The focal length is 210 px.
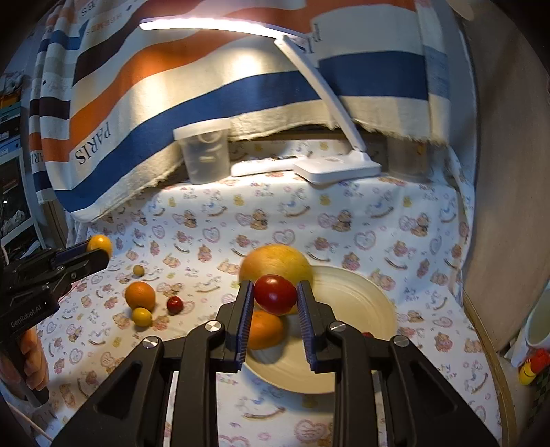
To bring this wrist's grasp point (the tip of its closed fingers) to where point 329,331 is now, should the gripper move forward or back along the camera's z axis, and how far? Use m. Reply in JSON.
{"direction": "back", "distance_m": 0.054}

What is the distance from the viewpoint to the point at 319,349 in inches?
2.76

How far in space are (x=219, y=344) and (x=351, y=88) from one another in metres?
0.309

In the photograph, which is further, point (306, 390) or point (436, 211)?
point (436, 211)

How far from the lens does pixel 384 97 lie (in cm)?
19.9

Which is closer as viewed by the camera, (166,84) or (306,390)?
(306,390)

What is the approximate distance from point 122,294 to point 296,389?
1.106 feet

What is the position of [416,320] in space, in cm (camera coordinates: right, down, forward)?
(20.6, 13.0, 23.8)

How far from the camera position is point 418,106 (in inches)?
7.00

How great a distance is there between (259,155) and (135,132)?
0.246 meters

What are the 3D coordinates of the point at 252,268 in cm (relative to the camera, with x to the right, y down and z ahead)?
(-2.4, 3.9, 22.4)

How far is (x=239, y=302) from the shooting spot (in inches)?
3.79

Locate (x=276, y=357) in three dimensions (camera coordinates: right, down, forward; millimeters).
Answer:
(1, 137, 203)

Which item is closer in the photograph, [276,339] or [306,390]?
[306,390]

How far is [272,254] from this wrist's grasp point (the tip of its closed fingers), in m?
0.100

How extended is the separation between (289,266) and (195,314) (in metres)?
0.161

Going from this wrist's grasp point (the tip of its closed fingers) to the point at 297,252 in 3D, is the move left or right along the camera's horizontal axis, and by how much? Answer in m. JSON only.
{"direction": "right", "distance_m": 0.024}

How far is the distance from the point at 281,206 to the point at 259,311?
0.525ft

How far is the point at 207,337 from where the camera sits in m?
0.070

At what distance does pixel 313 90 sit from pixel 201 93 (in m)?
0.215

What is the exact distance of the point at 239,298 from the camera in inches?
3.95

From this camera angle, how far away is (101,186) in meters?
0.324

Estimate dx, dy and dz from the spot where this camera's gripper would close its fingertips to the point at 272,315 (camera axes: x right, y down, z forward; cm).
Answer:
(-0.5, 5.3, 8.4)

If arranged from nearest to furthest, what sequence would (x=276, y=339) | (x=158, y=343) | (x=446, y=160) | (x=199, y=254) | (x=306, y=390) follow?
(x=158, y=343) → (x=306, y=390) → (x=276, y=339) → (x=446, y=160) → (x=199, y=254)

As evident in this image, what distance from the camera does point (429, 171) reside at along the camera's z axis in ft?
0.872

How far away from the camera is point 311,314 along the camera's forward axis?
0.286 ft

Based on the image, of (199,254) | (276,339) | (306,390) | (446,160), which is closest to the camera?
(306,390)
